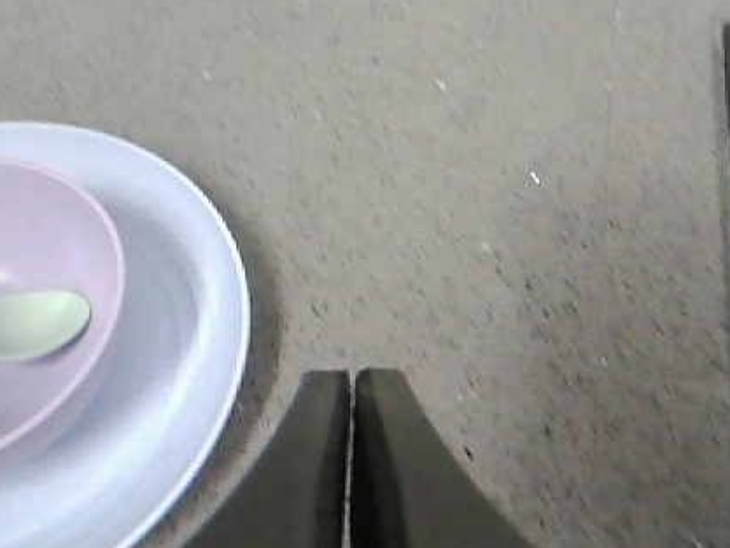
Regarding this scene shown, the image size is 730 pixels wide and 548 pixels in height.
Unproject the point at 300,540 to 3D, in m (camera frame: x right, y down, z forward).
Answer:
(-0.006, 0.023, 0.077)

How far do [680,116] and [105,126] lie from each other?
0.300 m

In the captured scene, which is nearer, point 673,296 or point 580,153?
point 673,296

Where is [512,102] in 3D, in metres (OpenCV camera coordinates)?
(0.079, -0.092, 0.459)

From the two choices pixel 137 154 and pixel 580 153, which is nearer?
pixel 137 154

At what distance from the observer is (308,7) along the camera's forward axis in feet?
1.677

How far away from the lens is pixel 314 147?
17.10 inches

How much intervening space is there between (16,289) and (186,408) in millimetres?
98

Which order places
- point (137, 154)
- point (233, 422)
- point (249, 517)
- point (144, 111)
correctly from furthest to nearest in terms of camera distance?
point (144, 111) > point (137, 154) > point (233, 422) > point (249, 517)

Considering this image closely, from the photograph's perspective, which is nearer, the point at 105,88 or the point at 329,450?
the point at 329,450

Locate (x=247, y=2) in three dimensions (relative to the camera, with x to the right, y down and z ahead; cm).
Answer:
(-7.1, -16.5, 51.4)

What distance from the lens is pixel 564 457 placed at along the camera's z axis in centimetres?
33.2

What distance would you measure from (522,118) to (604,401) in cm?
16.9

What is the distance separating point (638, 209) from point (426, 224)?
102 millimetres

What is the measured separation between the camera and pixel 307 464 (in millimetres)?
91

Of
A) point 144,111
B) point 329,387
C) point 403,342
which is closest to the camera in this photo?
point 329,387

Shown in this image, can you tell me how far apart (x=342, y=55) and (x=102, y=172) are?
0.161 m

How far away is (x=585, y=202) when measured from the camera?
415 millimetres

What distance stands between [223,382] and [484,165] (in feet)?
0.585

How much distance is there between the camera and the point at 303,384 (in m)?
0.110

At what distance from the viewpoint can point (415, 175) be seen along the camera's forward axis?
16.66 inches

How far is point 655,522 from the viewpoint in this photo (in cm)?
31.7

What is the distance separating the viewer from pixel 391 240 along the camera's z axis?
0.397 m
